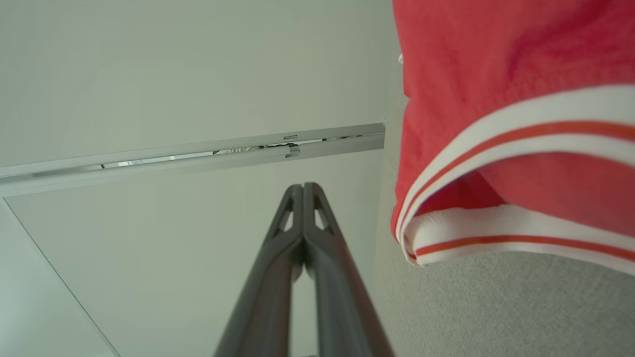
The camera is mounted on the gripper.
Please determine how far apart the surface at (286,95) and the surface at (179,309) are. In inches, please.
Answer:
roughly 33.2 in
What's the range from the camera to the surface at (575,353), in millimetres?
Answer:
Around 171 mm.
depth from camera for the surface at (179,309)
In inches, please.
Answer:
Roughly 40.0 in from the viewpoint.
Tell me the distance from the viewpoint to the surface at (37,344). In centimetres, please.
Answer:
Approximately 101.5 cm.
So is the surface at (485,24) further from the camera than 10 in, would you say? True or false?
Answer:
false
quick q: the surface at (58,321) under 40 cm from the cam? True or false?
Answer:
false
